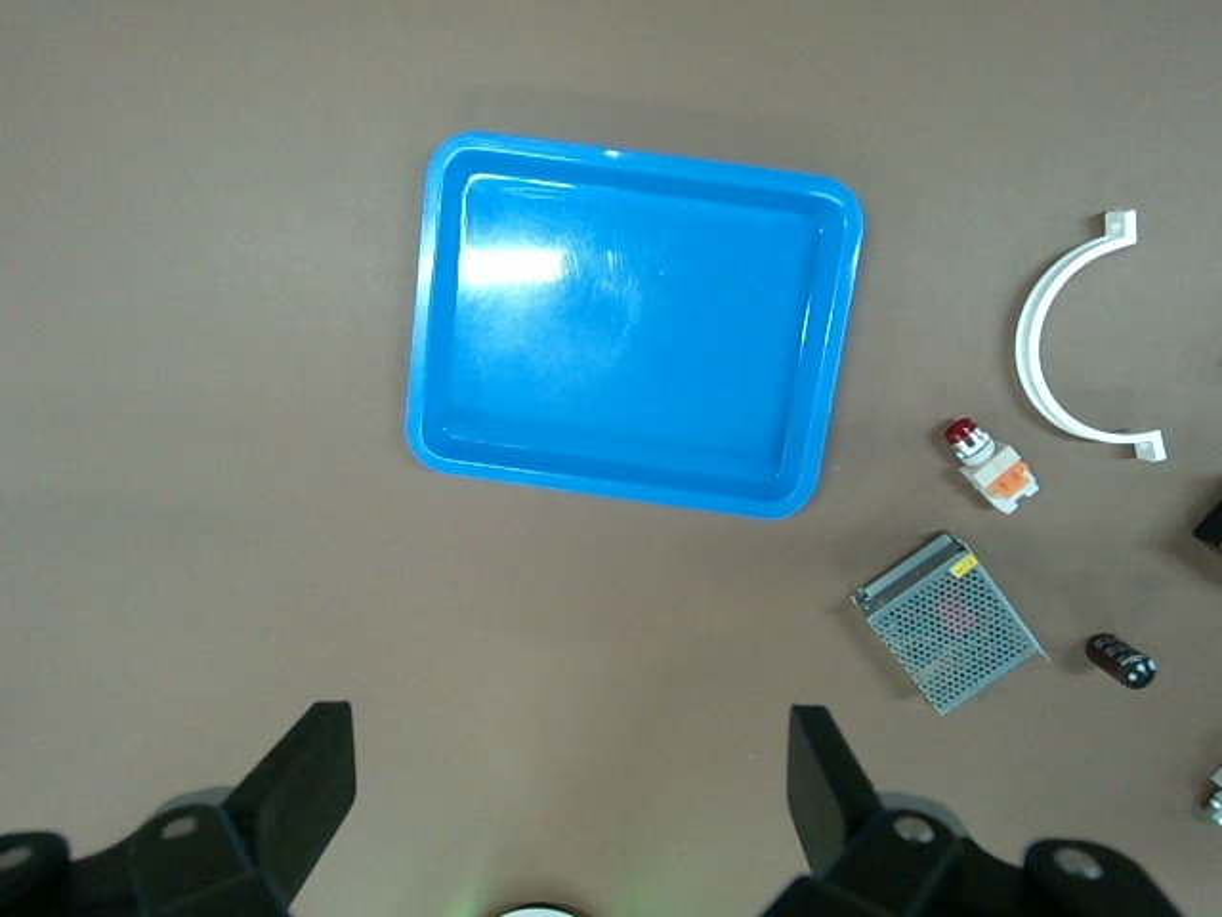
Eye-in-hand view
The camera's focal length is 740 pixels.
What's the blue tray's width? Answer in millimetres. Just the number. 331
